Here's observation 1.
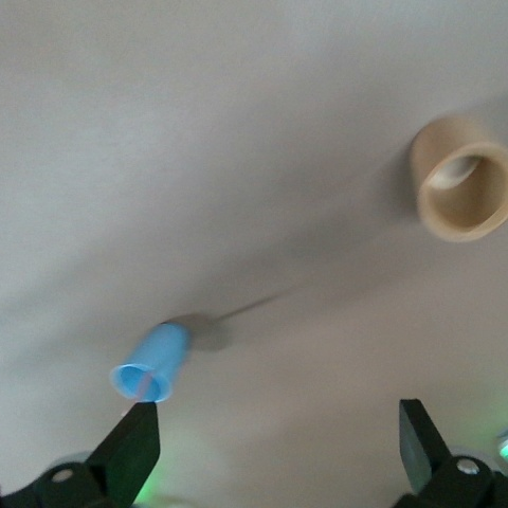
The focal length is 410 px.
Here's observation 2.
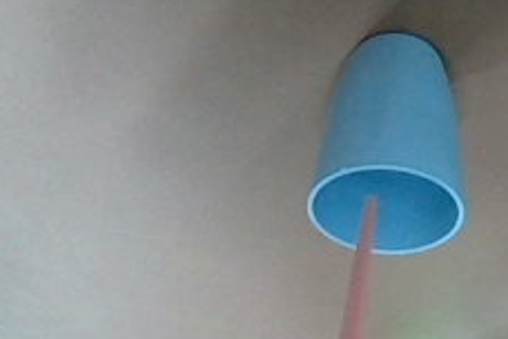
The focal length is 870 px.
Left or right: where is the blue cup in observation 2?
right
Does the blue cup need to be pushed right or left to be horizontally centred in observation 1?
right
